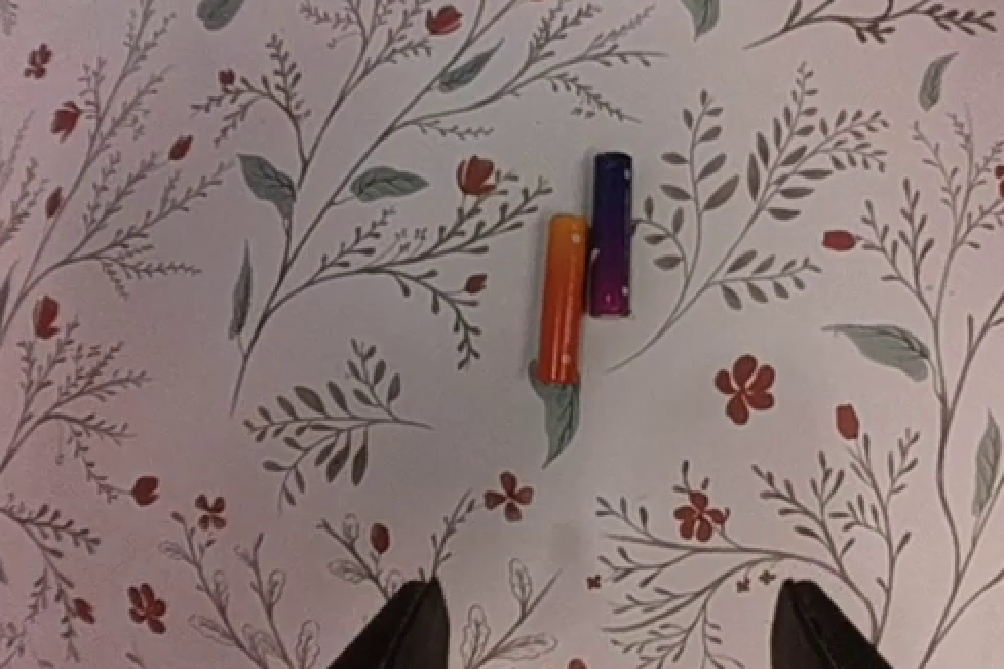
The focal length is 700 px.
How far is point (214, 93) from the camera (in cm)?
20.3
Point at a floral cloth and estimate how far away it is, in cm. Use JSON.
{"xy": [916, 37], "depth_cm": 19.7}
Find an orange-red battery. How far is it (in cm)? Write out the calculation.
Pixel: (565, 259)
Edges: (557, 383), (569, 215)
Size in pixels = sqrt((569 - 557)^2 + (383 - 215)^2) = 168 px
Real size ≈ 4.3 cm
Depth = focal length * real size / size in pixels = 700 * 4.3 / 168 = 17.9 cm
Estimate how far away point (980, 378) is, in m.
0.18
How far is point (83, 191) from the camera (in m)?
0.20
